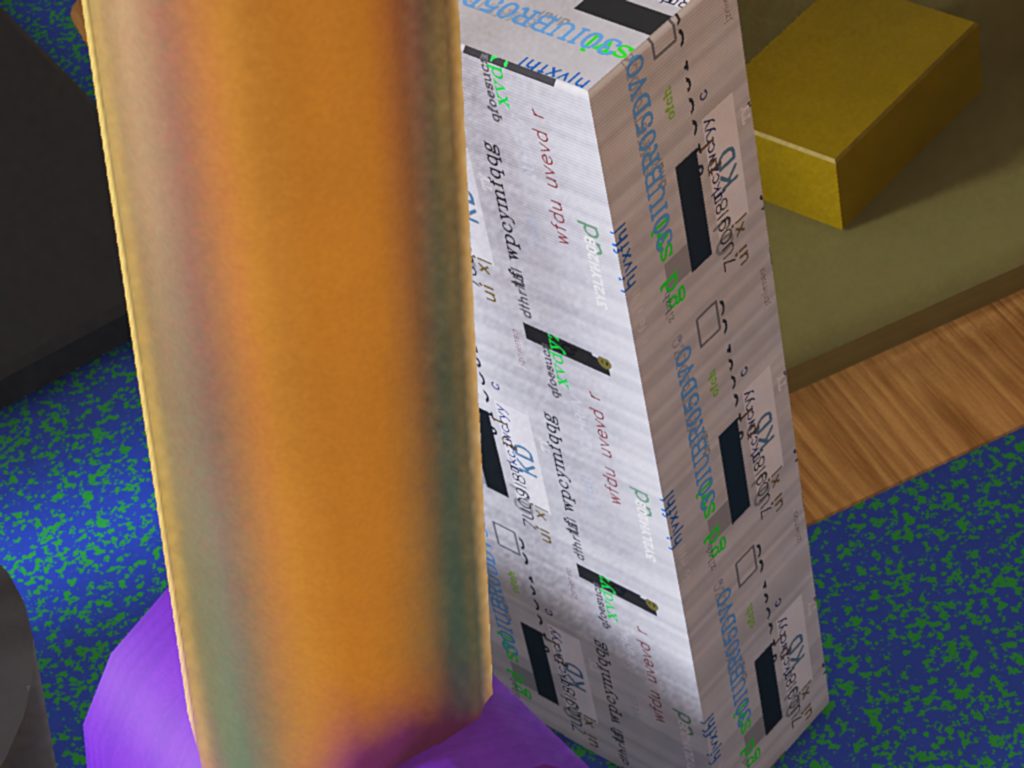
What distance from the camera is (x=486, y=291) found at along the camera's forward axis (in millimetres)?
451

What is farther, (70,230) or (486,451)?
(70,230)

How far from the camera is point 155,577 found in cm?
59.6

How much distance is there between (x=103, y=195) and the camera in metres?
0.682

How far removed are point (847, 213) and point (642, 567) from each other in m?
0.179

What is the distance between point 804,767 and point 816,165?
0.159 meters

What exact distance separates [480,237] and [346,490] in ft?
0.473

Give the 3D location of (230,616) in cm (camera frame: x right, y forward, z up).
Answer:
(-3.4, 31.7, -2.8)

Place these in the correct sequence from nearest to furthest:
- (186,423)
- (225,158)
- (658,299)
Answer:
(225,158) < (186,423) < (658,299)

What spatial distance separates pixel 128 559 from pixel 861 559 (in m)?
0.167

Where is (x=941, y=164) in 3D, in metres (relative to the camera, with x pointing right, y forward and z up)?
(0.105, 0.641, 0.054)

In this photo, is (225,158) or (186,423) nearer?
(225,158)

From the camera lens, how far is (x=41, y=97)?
0.719 m

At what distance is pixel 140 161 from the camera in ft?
0.923

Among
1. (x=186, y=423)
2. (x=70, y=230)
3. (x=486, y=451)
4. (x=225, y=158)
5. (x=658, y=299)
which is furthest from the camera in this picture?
(x=70, y=230)

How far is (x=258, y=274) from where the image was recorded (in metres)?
0.283

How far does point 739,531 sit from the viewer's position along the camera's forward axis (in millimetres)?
480

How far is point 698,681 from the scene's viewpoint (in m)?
0.489

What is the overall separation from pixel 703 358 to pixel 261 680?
0.483 feet

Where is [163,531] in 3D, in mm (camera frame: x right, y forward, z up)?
(-43, 326, -18)

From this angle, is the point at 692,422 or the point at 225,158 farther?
the point at 692,422

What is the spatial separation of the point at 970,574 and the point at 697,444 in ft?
0.398

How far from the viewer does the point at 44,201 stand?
2.244ft
